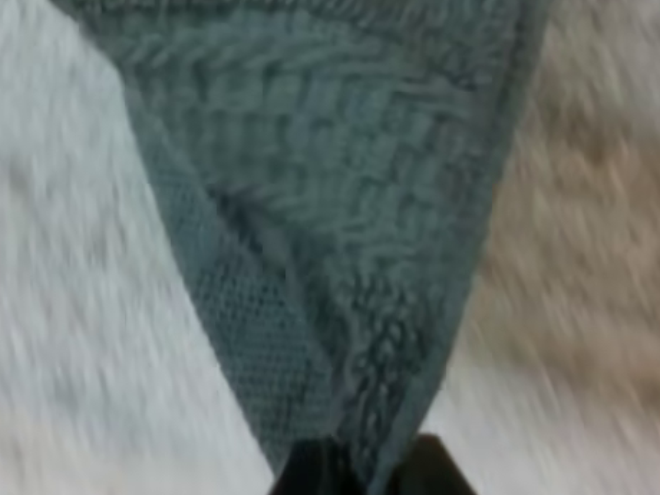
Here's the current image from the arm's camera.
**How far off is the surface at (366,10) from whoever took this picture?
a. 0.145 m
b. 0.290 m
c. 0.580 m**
a

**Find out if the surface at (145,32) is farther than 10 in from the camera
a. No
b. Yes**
a

